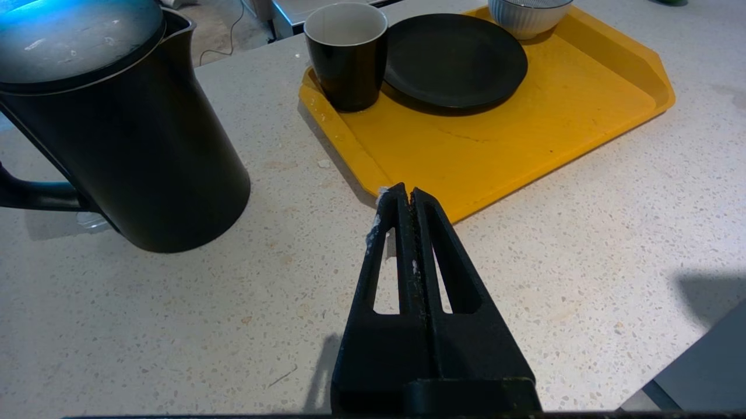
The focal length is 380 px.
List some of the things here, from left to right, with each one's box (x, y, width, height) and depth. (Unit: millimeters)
- black pitcher: [0, 0, 250, 252]; 238 mm
- yellow tray: [300, 7, 375, 215]; 506 mm
- black cup: [304, 3, 84, 109]; 456 mm
- black plate: [385, 14, 142, 95]; 519 mm

